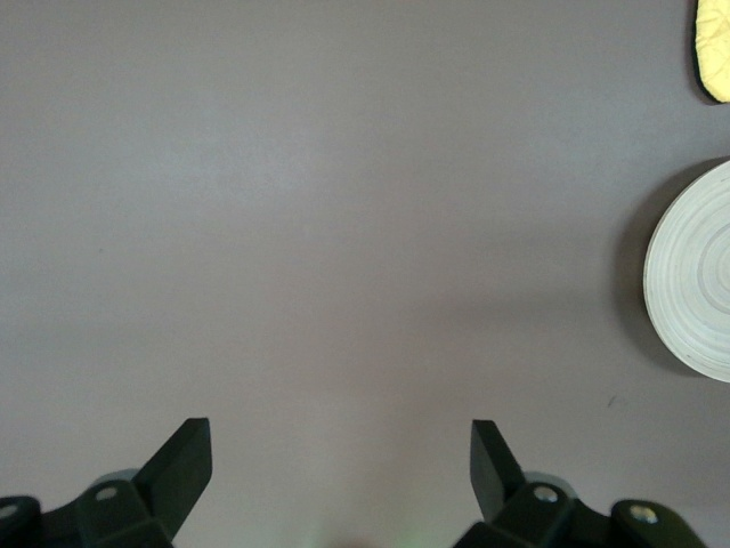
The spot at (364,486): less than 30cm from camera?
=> nope
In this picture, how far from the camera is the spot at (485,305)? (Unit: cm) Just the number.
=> 61.0
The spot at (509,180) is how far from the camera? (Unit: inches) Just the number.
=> 22.8
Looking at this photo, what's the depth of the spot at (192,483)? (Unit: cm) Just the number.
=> 13.5
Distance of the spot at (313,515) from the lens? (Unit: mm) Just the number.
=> 677
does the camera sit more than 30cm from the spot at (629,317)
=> yep
